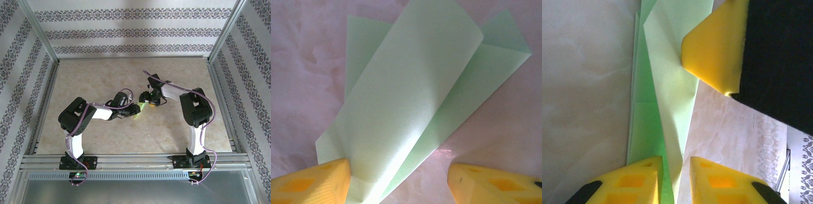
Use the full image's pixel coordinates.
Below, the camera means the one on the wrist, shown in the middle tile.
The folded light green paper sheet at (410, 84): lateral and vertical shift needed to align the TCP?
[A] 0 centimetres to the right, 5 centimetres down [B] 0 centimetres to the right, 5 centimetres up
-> [B] 0 centimetres to the right, 5 centimetres up
